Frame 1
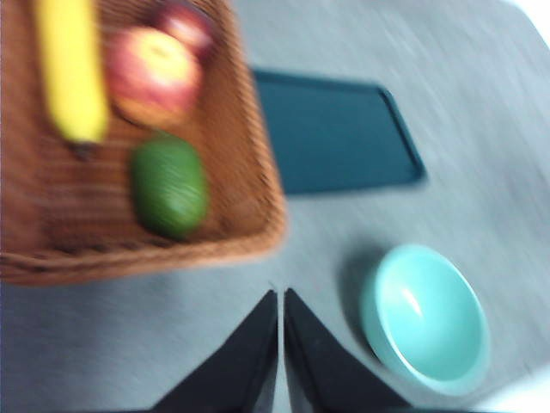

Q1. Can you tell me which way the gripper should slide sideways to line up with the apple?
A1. Left.

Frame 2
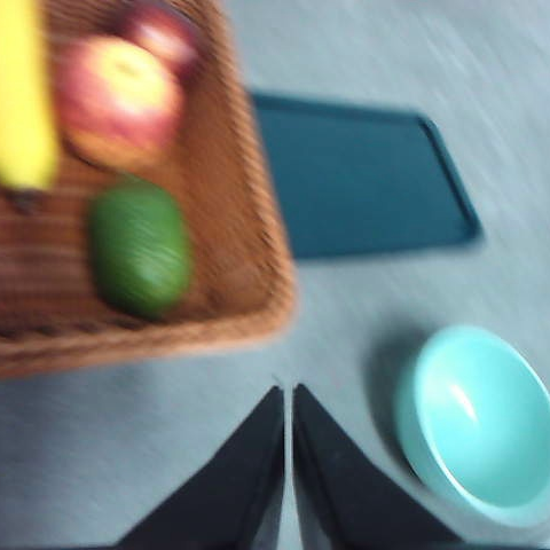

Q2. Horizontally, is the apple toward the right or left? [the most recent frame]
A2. Left.

